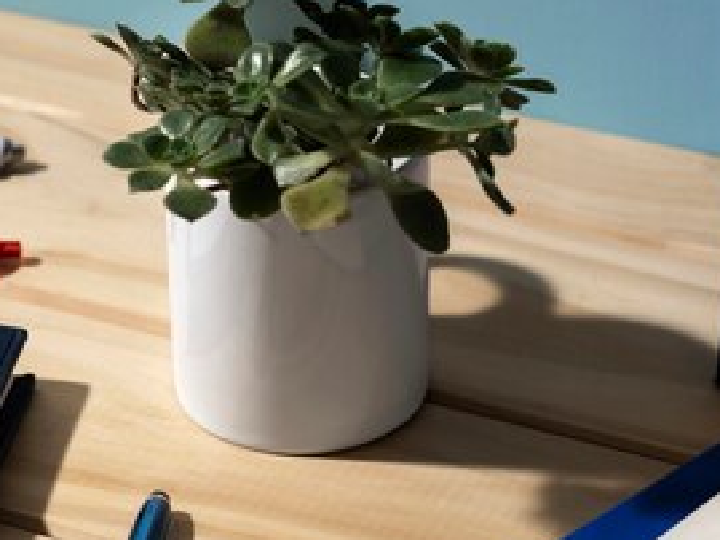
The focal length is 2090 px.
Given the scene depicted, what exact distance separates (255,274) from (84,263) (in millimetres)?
185

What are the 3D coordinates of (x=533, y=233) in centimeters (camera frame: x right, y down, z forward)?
(8, -2, 98)

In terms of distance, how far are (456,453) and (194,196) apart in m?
0.17

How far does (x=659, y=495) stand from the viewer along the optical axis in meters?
0.78

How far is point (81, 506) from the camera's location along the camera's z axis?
2.60 feet

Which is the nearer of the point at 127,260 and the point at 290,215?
the point at 290,215

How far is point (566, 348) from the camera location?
0.91 m

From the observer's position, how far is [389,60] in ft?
2.49

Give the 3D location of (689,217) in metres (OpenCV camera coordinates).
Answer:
(0.16, -0.02, 1.00)

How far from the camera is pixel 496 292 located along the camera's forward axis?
37.1 inches

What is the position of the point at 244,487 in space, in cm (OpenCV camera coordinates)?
(-4, 8, 81)

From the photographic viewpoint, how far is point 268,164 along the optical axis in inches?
29.1

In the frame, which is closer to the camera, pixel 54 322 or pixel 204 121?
pixel 204 121

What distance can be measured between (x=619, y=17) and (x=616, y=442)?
26 cm

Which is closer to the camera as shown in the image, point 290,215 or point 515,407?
point 290,215

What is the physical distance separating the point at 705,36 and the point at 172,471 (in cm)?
36

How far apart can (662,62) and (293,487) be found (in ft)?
1.10

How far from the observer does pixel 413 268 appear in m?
0.81

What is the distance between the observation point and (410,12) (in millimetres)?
1059

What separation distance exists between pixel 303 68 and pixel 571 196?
30cm

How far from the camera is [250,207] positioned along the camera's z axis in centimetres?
74
